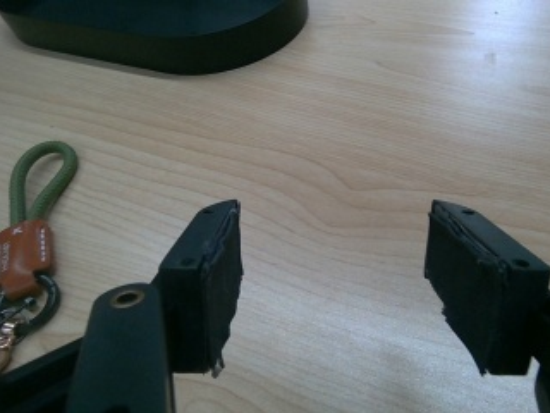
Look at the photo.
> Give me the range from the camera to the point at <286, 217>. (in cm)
Depth: 19 cm.
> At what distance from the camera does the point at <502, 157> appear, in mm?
189 mm.
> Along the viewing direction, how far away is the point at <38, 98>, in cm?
Looks like 29 cm.
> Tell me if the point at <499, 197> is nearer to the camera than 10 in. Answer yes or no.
Yes.
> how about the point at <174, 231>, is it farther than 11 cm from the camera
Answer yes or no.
Yes.
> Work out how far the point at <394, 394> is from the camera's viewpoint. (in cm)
Looks like 14 cm.
